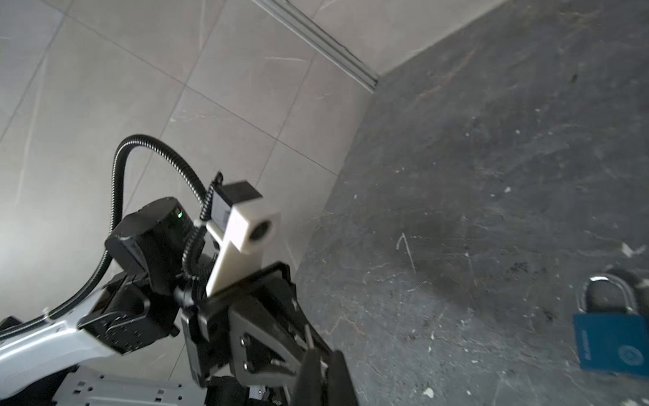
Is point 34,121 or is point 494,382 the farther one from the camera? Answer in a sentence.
Point 34,121, it's more distant.
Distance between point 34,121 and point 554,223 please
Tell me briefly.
About 90.6 cm.
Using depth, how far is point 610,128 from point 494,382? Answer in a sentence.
My estimate is 22.8 cm.
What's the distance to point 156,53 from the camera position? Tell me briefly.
Around 65.4 cm.
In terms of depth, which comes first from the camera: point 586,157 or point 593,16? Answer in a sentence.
Point 586,157 is closer to the camera.
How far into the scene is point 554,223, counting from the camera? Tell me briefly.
Looks like 24.8 cm.
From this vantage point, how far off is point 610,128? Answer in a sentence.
The camera is 24.1 cm from point 610,128.
